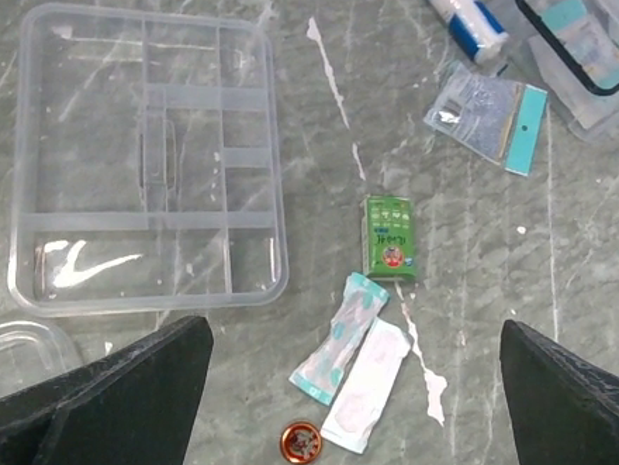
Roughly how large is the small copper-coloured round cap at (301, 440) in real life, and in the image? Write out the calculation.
Physical size ≈ 2.5 cm
Endpoints: (301, 422), (301, 464)
Size in the image = 464 - 422 = 42 px
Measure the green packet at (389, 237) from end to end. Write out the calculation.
Physical size ≈ 6.0 cm
Endpoints: (389, 196), (389, 279)
Size in the image = 279 - 196 = 83 px
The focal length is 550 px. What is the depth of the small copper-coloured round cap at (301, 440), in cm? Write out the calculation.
Depth = focal length · physical size / size in the image = 550 · 2.5 / 42 = 32.7 cm
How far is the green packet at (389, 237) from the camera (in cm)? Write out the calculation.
Depth = focal length · physical size / size in the image = 550 · 6.0 / 83 = 39.8 cm
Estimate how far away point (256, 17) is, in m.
0.425
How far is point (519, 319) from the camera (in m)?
0.418
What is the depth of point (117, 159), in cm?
36.3
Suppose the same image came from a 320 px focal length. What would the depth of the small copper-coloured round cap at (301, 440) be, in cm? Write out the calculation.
Depth = focal length · physical size / size in the image = 320 · 2.5 / 42 = 19.0 cm
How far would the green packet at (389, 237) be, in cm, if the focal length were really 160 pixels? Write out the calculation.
Depth = focal length · physical size / size in the image = 160 · 6.0 / 83 = 11.6 cm
